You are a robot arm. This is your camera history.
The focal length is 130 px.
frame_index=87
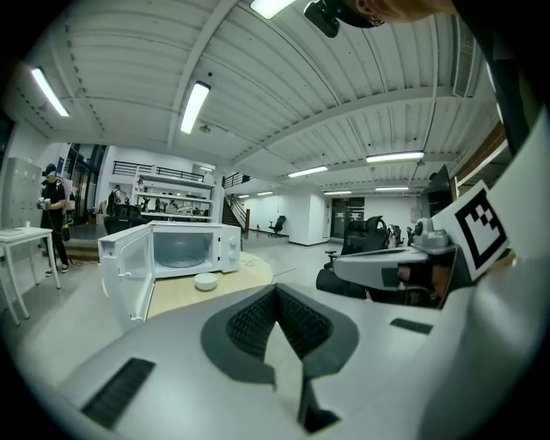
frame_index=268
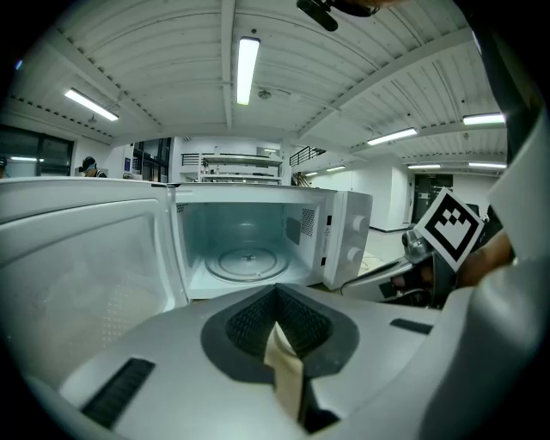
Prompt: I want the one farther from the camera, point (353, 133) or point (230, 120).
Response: point (353, 133)

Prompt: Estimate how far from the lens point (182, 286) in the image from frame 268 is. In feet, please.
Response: 0.7 ft

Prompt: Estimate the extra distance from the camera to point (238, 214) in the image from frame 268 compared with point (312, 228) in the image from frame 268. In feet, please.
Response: 0.6 ft

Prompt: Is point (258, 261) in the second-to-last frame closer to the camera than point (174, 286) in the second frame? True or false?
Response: false

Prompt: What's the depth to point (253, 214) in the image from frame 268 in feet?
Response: 1.6 ft

